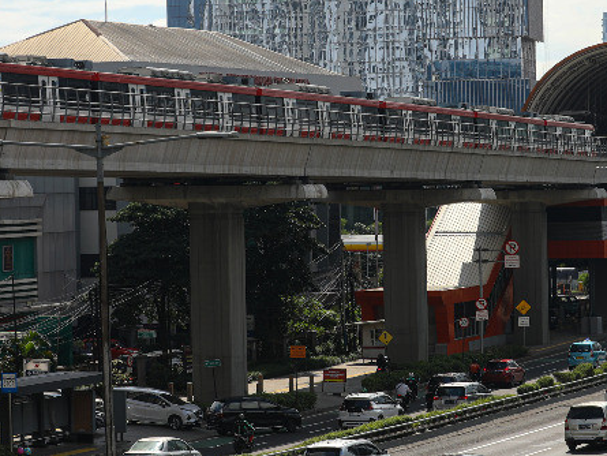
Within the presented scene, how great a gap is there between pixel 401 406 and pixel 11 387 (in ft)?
61.6

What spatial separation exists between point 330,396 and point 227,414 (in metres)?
11.5

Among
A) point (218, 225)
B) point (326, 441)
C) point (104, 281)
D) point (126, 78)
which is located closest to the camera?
point (104, 281)

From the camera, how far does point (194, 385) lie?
2752 inches

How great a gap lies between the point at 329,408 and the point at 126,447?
13.9 m

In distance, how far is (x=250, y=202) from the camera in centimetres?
6817

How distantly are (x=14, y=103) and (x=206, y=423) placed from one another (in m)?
19.3

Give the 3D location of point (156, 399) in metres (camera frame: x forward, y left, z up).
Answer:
(66.06, 6.28, -7.32)

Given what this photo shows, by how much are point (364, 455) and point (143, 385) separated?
34.4 meters

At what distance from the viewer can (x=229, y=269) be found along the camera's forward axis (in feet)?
224

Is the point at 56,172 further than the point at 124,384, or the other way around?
the point at 124,384

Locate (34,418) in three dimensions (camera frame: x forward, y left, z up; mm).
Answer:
(59161, 10200, -7235)

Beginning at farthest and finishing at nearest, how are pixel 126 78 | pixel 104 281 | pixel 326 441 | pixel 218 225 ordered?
pixel 218 225 → pixel 126 78 → pixel 326 441 → pixel 104 281

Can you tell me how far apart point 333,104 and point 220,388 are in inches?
551

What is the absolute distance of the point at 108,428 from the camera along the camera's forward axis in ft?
100

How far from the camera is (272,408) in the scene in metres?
63.5

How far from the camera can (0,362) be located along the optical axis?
77542 millimetres

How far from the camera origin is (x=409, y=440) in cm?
5917

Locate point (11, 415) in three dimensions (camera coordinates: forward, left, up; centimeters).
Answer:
(5776, 1081, -695)

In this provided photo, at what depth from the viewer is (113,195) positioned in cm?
6580

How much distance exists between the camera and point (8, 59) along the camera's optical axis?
2098 inches

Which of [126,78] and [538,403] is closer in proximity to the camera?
[126,78]

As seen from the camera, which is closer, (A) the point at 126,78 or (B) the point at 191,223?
(A) the point at 126,78
